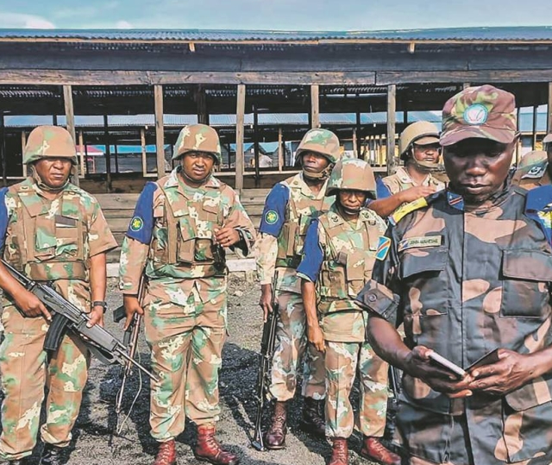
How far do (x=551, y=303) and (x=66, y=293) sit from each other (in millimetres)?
2985

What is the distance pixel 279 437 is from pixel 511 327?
294 centimetres

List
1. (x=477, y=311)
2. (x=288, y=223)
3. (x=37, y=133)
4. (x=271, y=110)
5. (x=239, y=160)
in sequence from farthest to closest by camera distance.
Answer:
(x=271, y=110) > (x=239, y=160) > (x=288, y=223) > (x=37, y=133) > (x=477, y=311)

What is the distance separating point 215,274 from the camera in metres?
4.35

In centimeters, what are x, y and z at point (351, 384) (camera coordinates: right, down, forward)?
(50, 100, 410)

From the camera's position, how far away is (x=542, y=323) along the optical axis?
77.5 inches

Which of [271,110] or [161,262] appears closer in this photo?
[161,262]

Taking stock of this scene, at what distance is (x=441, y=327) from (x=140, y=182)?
15.1 m

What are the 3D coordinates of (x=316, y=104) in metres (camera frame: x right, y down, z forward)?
(0.81, -2.50, 12.48)

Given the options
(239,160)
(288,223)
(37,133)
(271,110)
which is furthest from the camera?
(271,110)

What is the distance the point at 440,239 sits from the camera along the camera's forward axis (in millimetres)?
2012

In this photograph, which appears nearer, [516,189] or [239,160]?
[516,189]

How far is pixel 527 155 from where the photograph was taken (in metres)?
4.18

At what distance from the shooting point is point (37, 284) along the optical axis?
12.9ft

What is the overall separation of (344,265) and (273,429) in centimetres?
138

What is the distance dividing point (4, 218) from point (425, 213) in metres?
2.81

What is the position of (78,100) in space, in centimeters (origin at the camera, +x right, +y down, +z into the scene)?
(-480, -321, 1559)

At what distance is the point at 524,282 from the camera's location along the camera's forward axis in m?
1.93

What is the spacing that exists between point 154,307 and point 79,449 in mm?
1298

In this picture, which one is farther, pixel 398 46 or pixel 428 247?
pixel 398 46

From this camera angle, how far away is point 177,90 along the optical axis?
15284 millimetres

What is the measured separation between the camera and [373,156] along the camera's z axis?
22932mm

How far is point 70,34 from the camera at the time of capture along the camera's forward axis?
1213 centimetres
